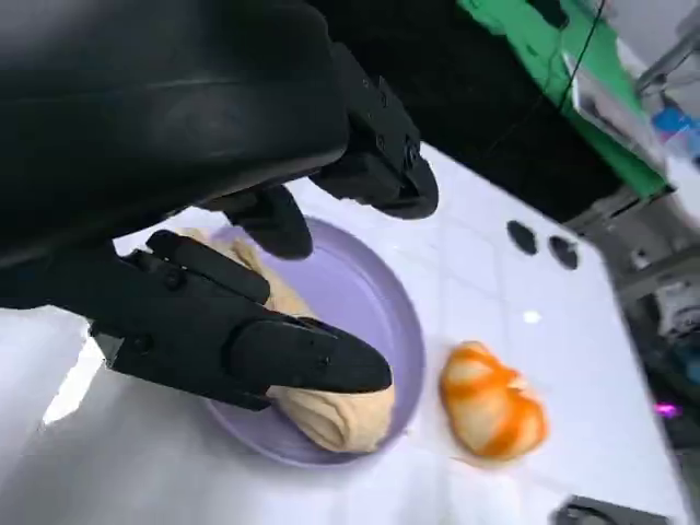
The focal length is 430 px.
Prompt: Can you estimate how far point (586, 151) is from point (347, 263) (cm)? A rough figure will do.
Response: 69 cm or so.

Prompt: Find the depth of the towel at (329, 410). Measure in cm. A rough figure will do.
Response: 26 cm from the camera.

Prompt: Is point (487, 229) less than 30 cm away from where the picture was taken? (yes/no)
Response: No

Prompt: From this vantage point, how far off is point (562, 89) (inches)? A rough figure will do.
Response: I'd say 31 in.

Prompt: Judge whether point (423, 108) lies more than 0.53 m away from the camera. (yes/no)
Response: Yes

